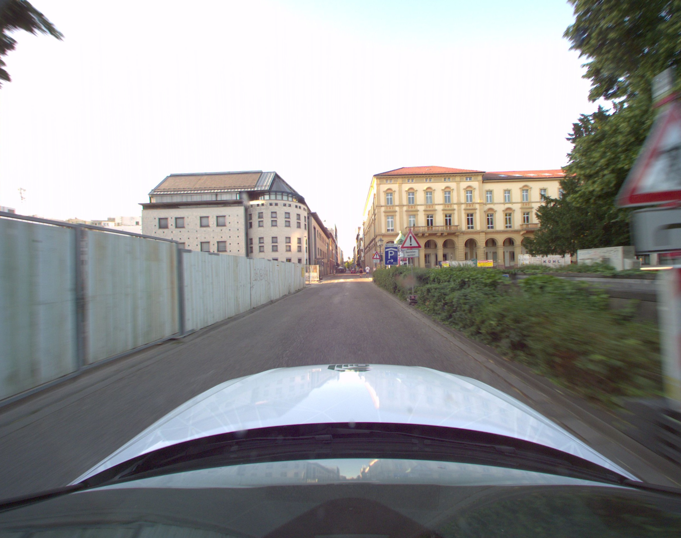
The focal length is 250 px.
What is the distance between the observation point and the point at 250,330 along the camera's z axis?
6.79 meters

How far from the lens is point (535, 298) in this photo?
372cm

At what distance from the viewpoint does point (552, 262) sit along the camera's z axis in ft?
129

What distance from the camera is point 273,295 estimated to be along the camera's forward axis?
12.8m

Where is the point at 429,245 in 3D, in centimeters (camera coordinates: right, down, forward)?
(1617, -419, 4900)

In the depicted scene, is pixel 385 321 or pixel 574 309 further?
pixel 385 321

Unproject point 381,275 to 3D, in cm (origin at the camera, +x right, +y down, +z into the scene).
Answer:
(244, 57, 1723)

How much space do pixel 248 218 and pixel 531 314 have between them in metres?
39.1

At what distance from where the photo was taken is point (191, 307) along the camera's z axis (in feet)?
20.8

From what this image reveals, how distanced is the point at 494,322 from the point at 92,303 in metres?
6.39

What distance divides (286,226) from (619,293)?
3547 centimetres

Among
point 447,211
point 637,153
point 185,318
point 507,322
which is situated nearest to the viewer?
point 637,153

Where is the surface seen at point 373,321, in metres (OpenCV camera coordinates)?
(0.83, 1.55, 7.37)

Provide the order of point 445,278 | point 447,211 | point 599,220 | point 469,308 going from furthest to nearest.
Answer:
point 447,211 → point 599,220 → point 445,278 → point 469,308

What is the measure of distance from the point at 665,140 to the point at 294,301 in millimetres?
12344

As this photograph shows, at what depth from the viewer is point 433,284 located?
8.21 metres

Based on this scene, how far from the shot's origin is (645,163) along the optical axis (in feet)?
6.23

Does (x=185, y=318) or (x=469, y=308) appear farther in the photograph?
(x=185, y=318)

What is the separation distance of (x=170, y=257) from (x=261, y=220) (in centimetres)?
3292

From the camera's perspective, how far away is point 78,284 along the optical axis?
3714 mm

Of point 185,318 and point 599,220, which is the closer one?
point 185,318

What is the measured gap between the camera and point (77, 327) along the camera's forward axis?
369cm

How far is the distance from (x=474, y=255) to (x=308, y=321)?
4857 cm
